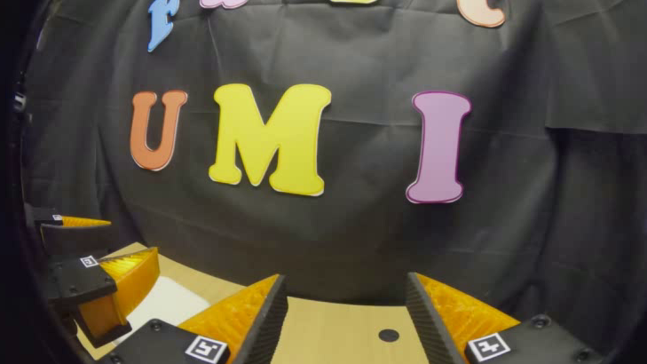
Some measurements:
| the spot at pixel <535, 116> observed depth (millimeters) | 657 |
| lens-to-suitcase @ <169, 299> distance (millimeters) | 699 |
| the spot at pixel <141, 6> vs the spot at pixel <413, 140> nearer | spot at pixel <413, 140> |
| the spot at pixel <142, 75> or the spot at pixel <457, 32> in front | spot at pixel <457, 32> |
